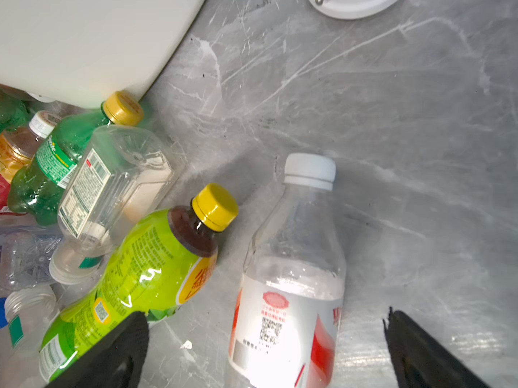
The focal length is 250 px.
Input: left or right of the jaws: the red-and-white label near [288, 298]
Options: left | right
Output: right
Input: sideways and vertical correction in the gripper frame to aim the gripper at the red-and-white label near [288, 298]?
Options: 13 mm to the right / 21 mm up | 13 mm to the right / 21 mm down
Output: 13 mm to the right / 21 mm down
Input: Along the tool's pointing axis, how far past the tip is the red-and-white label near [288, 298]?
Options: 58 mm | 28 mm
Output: 28 mm
